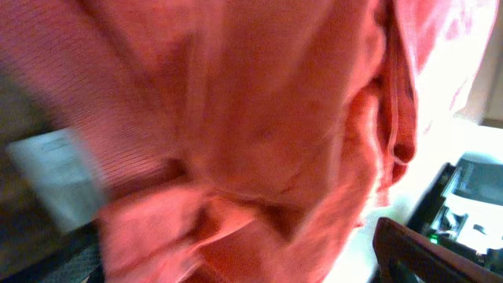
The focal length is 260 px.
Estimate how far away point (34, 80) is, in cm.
7.0
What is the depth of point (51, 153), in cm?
7.6
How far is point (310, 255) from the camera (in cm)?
13.0
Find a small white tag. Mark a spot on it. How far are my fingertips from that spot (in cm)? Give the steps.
Where the fingertips would meet: pixel (249, 232), depth ~ 9.5 cm
Small white tag: pixel (45, 156), depth ~ 7.5 cm
Ahead = object depth - fingertip depth = 7.5 - 9.5 = -2.0 cm
Right of the fingertips ~ -6.0 cm
Down from the fingertips ~ -2.9 cm
Distance = sqrt(ahead**2 + right**2 + down**2) = sqrt((-2.0)**2 + (-6.0)**2 + (-2.9)**2) = 7.0 cm
